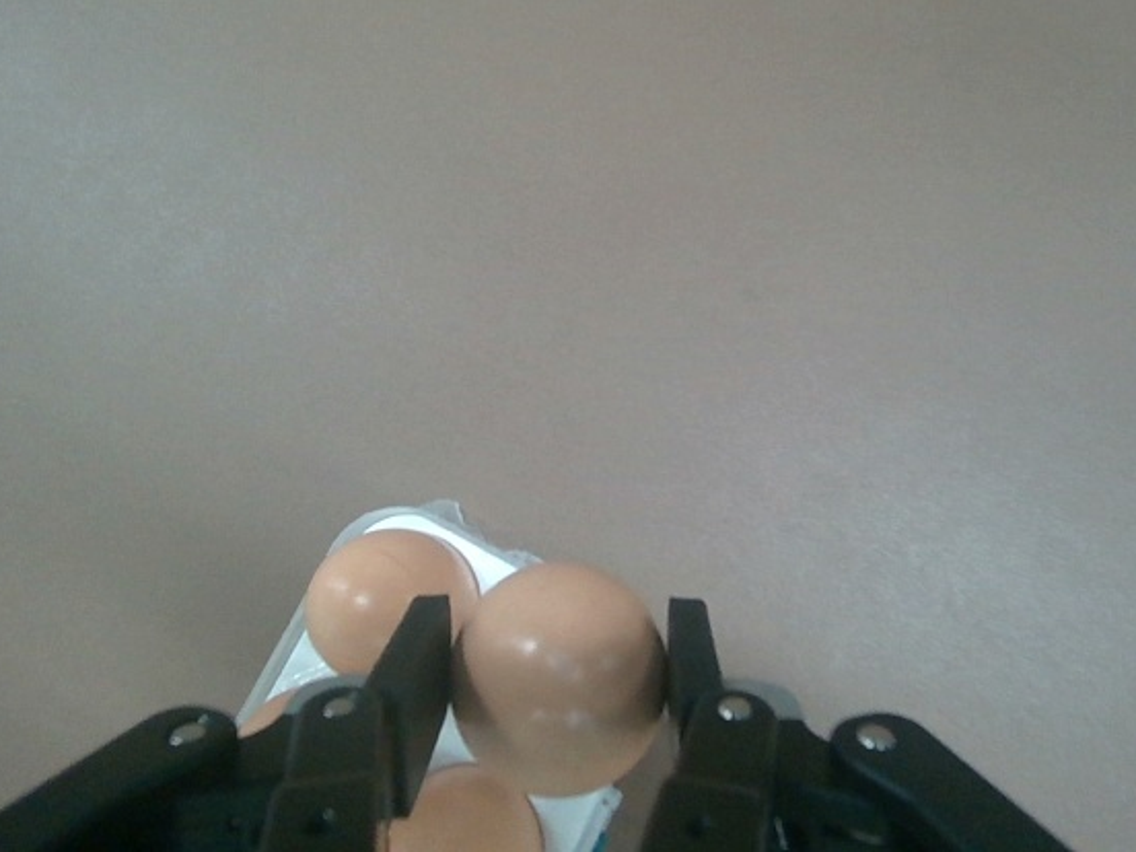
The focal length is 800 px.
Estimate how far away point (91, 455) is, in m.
0.292
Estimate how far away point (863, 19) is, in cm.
29.7
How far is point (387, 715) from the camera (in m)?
0.119
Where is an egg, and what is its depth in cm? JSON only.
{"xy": [558, 665], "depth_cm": 13.8}
